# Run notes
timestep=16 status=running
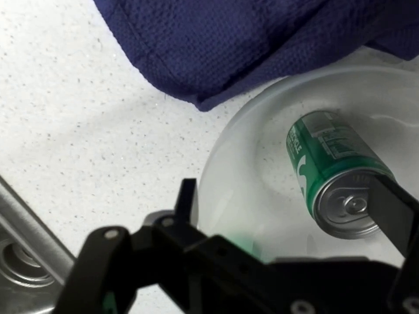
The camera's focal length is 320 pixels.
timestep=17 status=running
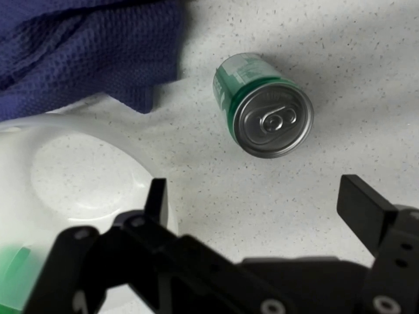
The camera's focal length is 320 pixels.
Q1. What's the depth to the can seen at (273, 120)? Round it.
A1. 0.21 m.

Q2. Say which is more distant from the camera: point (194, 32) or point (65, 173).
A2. Point (65, 173).

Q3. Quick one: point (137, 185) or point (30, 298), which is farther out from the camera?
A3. Point (137, 185).

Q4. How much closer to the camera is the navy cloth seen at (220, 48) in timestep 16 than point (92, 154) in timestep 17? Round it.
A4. 0.09 m.

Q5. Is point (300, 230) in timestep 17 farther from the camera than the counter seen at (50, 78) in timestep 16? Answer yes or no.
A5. Yes.

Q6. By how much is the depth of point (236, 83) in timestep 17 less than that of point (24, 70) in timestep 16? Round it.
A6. 0.05 m.

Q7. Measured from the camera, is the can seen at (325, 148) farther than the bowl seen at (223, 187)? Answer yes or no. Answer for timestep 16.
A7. No.

